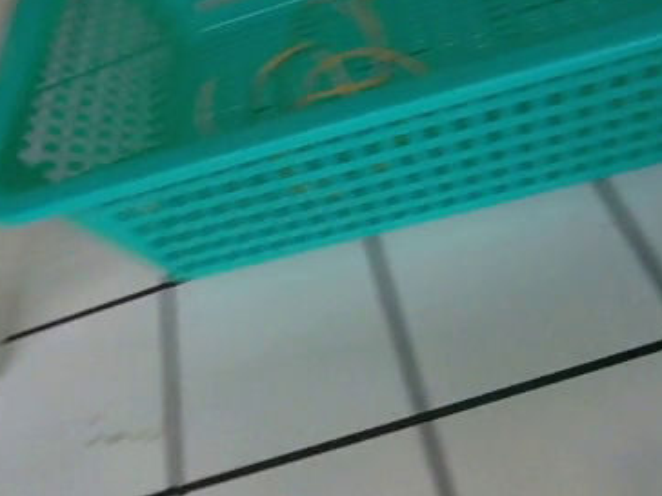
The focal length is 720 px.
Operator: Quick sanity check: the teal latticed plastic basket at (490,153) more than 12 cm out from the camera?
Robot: Yes.
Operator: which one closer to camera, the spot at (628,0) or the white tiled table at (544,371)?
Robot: The white tiled table at (544,371).
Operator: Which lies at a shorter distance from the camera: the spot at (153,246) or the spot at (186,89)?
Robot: The spot at (153,246).
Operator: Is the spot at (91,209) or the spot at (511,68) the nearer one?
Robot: The spot at (511,68).
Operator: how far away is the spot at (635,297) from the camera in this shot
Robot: Roughly 27.1 cm.
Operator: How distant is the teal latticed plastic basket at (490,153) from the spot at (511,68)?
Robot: Roughly 6.0 cm.
